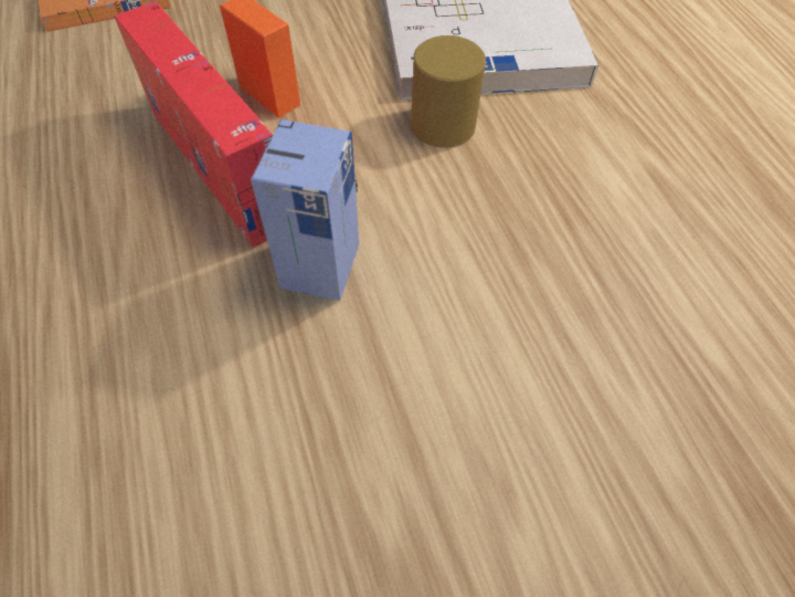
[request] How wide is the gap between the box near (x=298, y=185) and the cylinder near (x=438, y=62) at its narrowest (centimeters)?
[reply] 10 centimeters
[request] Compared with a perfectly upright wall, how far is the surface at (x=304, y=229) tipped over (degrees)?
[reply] 0°
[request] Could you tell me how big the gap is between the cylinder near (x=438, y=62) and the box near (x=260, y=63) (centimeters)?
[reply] 9 centimeters
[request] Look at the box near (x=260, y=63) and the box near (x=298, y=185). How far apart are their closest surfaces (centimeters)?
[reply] 11 centimeters
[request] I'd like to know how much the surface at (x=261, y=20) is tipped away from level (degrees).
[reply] 0°
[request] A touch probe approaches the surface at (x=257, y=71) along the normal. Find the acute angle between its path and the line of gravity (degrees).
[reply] 90°
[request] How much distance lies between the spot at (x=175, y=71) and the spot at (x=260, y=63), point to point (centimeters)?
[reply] 8 centimeters
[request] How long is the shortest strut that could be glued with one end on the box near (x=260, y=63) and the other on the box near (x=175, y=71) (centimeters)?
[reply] 4 centimeters
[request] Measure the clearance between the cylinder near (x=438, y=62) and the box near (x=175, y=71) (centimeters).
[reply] 12 centimeters
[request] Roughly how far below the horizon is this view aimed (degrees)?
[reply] 57°
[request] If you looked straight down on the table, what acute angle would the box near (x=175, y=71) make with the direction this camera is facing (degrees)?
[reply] 37°
